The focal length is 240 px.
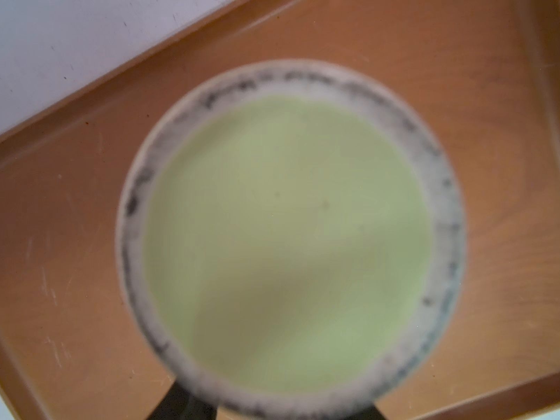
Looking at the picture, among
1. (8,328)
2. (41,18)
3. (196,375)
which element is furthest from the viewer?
(8,328)

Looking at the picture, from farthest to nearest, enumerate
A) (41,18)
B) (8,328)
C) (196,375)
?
(8,328)
(41,18)
(196,375)

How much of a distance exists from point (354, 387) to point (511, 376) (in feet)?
0.551

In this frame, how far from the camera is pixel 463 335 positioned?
6.18 inches

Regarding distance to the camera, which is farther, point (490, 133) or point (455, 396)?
point (455, 396)

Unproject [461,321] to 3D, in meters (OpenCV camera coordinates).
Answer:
(0.112, 0.064, 0.155)

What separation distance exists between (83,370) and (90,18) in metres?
0.211

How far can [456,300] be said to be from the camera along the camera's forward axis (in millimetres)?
153

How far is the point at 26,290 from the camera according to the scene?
0.477 ft

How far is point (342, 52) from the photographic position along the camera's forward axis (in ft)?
0.422

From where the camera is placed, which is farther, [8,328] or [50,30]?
[8,328]

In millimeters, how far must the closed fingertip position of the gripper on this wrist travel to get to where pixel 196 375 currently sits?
33

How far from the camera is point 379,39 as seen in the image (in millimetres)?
128

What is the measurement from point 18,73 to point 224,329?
0.633 feet

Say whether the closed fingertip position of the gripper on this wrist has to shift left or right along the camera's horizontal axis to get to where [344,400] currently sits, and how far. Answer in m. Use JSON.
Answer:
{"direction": "right", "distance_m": 0.023}

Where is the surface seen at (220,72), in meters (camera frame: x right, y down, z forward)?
(-0.033, -0.072, 0.128)

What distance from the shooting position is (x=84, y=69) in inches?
5.04

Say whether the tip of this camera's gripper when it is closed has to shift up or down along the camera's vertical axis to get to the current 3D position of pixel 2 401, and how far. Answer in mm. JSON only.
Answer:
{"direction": "down", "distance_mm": 85}

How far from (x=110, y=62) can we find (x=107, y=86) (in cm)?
1.6

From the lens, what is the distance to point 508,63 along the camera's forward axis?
132mm

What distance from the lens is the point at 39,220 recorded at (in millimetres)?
138

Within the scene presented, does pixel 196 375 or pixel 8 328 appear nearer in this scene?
pixel 196 375

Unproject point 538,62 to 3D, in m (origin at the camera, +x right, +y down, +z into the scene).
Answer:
(0.135, -0.073, 0.133)

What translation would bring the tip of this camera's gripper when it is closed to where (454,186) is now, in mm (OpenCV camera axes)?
(106, -62, 46)

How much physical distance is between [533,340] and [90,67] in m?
0.310

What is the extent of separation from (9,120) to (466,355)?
1.036ft

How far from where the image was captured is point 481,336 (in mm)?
157
